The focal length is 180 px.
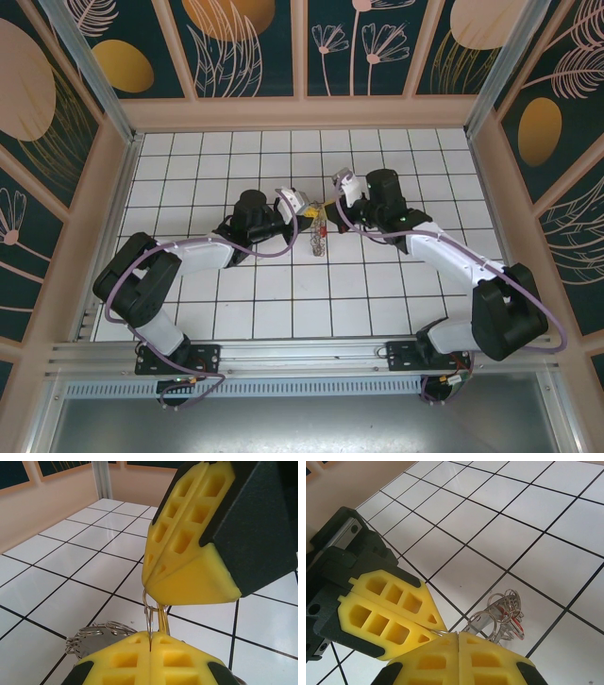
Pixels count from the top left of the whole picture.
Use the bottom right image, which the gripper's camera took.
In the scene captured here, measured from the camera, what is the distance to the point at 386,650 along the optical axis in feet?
0.333

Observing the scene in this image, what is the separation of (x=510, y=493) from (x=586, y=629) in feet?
0.975

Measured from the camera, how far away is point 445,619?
0.947 ft

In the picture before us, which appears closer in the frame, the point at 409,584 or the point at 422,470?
the point at 409,584

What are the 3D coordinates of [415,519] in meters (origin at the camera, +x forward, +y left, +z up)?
(0.444, 0.095, 0.134)

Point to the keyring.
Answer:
(485, 622)

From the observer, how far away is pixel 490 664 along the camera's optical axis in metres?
0.073

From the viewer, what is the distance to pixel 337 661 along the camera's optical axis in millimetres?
304

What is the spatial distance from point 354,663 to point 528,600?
0.955 ft

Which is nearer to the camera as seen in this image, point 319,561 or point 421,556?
point 319,561

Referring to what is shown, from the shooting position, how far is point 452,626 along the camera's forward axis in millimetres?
279

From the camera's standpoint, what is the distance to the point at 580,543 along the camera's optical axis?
11.32 inches

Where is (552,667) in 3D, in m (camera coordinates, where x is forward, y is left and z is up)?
(0.216, -0.115, -0.110)

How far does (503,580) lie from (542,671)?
0.441 ft

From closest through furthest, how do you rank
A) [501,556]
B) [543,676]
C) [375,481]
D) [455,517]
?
[543,676], [501,556], [455,517], [375,481]

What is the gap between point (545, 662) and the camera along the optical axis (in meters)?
0.220

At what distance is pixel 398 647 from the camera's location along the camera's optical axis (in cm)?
10.4

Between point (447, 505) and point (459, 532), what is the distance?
3.99 inches
